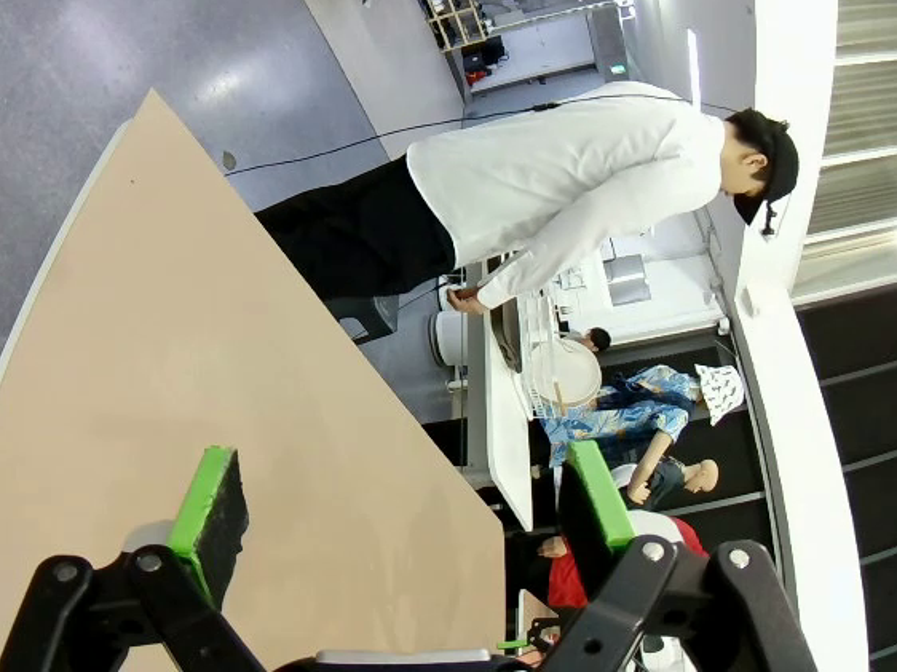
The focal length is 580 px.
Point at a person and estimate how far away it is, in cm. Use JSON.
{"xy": [556, 193], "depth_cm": 113.4}
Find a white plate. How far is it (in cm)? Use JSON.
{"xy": [569, 374], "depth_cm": 198.8}
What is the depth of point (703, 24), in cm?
362.8
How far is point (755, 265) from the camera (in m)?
4.338
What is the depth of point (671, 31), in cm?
427.2
